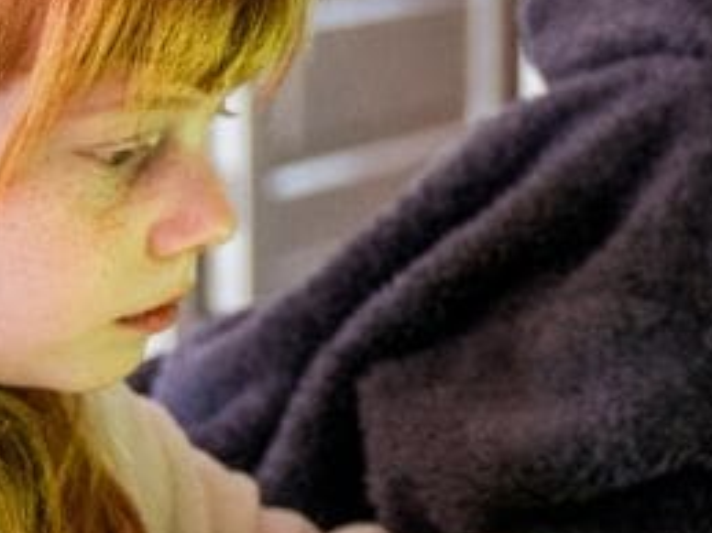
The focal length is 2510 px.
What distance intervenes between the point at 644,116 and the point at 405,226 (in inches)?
5.4

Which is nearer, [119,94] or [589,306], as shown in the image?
[119,94]

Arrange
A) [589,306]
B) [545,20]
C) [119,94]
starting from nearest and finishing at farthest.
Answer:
[119,94], [589,306], [545,20]

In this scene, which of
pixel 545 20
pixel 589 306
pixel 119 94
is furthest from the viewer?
pixel 545 20

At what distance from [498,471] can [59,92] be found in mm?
421

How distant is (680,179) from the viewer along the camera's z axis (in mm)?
1192

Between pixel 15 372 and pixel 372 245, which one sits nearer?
pixel 15 372

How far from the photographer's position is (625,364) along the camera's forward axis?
1125 mm

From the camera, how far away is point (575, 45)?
1313 millimetres

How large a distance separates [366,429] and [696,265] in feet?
0.57

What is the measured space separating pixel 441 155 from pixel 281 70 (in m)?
0.46

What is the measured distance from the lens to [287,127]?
2.96 m

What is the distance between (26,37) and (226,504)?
1.20 feet

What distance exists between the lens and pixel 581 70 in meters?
1.31

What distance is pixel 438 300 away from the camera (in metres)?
1.21

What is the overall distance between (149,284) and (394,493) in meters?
0.38

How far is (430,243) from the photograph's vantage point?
1280mm

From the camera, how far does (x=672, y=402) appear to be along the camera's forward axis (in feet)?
3.64

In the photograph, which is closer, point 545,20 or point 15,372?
point 15,372

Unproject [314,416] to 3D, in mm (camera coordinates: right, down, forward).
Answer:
(-20, 73, 1238)

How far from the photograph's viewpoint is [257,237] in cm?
280

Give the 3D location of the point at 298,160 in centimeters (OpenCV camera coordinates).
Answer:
(-7, -12, 298)

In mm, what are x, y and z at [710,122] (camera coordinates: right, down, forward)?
(171, -71, 1213)
